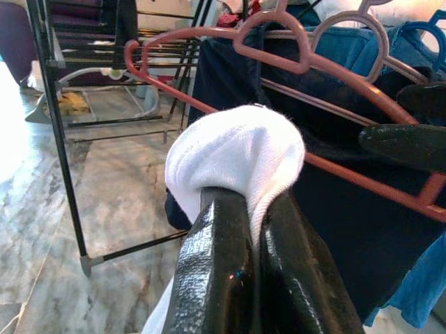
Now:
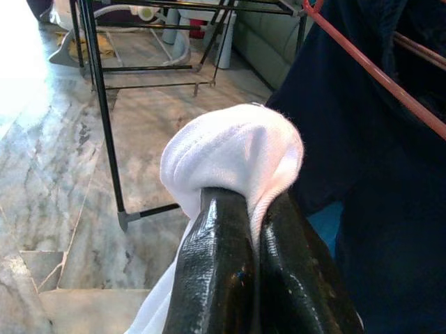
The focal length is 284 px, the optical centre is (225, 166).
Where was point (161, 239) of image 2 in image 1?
[125, 281]
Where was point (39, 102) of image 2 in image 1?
[12, 158]
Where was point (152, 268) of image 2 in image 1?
[115, 313]
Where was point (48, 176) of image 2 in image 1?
[14, 227]
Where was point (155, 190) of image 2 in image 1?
[122, 233]
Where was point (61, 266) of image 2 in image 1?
[18, 317]
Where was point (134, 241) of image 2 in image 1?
[97, 286]
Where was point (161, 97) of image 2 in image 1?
[132, 146]
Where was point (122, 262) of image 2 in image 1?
[84, 309]
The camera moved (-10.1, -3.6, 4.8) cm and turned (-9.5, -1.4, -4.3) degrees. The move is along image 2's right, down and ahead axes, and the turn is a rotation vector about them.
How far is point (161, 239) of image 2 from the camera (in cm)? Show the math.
Match in image 1: (125, 281)
Lens distortion: small
Without the rotation = (125, 281) rotated by (9.5, 1.4, 4.3) degrees = (131, 222)
Shift in x = 131 − 161 = -30 px
Pixels from centre = 131 − 225 = -94 px
Depth = (focal length × move right − pixels from centre × move ahead) / shift = (284 × (-10.1) − (-94) × 4.8) / (-30) = (-2868.4 − (-451.2)) / (-30) = -2417.2 / (-30) = 80.6 cm
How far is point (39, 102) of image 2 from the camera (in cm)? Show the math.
Match in image 1: (12, 158)
Lens distortion: small
Without the rotation = (12, 158) rotated by (9.5, 1.4, 4.3) degrees = (21, 95)
Shift in x = 21 − 39 = -18 px
Pixels from centre = 21 − 225 = -204 px
Depth = (focal length × move right − pixels from centre × move ahead) / shift = (284 × (-10.1) − (-204) × 4.8) / (-18) = (-2868.4 − (-979.2)) / (-18) = -1889.2 / (-18) = 105.0 cm
